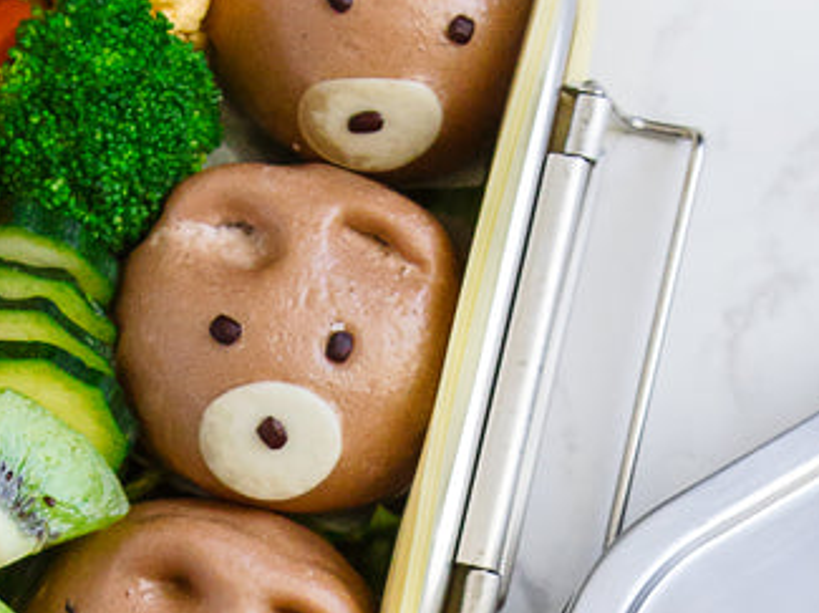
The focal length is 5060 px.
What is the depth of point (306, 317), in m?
0.691
